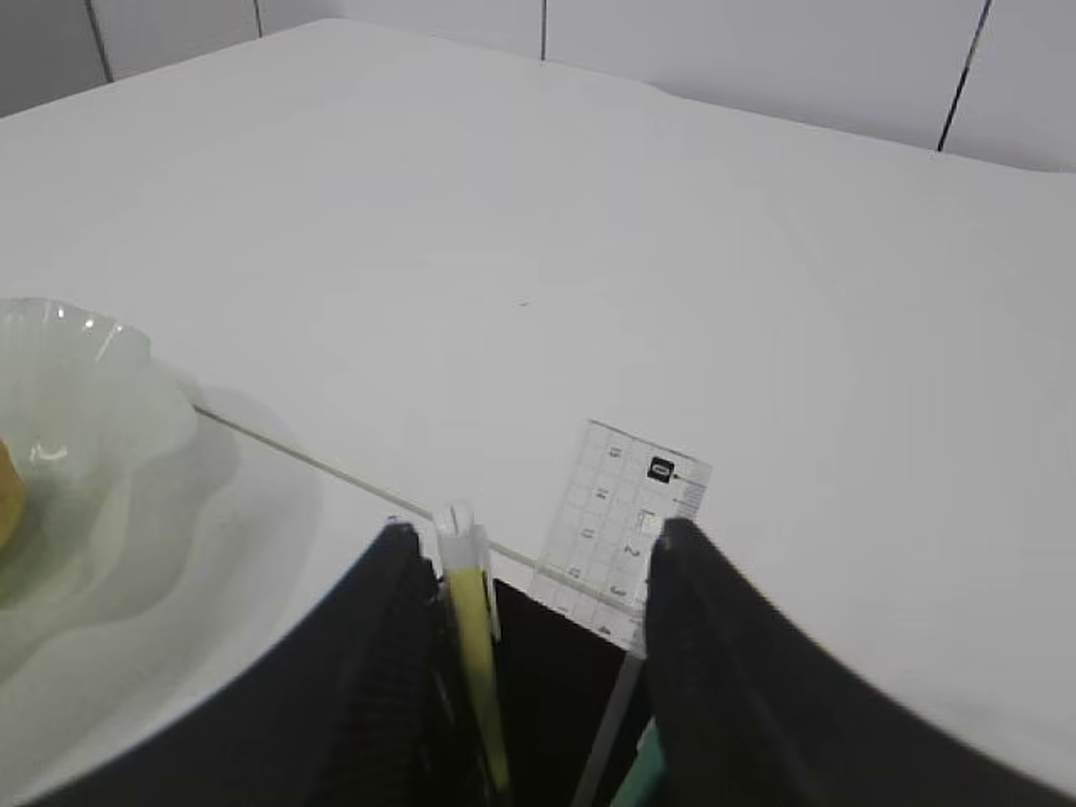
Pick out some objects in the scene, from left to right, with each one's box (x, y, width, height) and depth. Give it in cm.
1. white bowl: [0, 299, 197, 315]; 36.3 cm
2. yellow fruit: [0, 442, 25, 106]; 31.9 cm
3. yellow and white pen: [434, 503, 75, 301]; 18.5 cm

